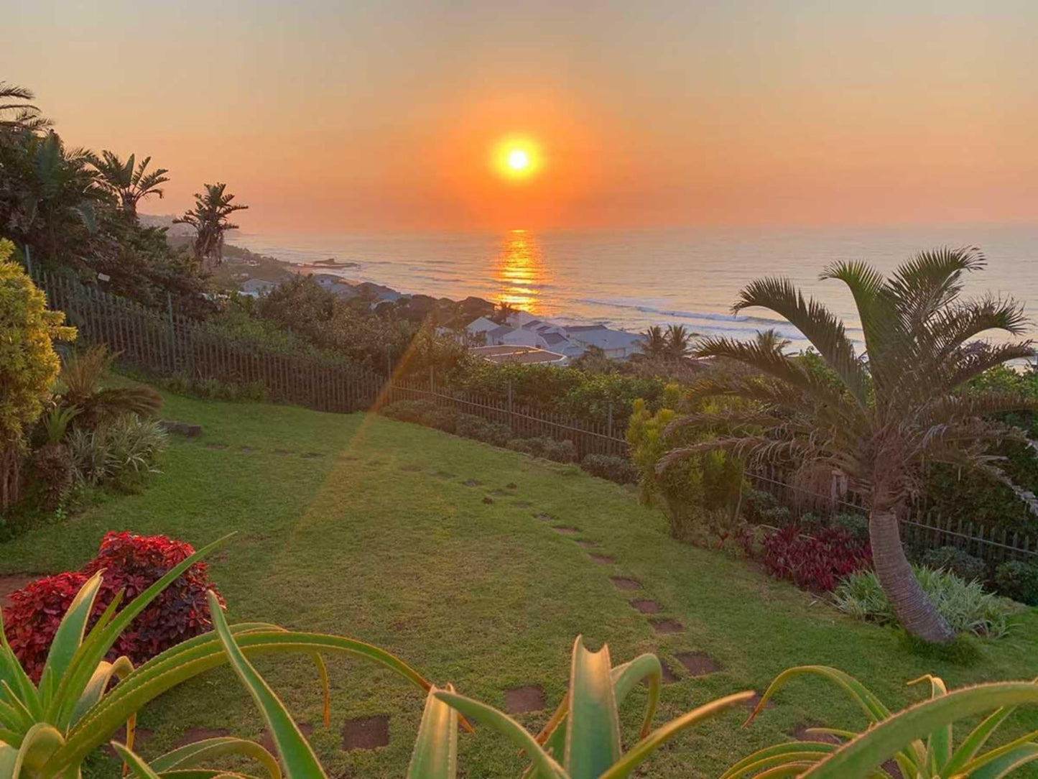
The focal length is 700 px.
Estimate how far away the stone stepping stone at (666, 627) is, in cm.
664.5
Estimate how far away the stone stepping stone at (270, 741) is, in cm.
462.1
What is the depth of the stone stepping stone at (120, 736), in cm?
454.3
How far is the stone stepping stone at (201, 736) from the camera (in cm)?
461.3
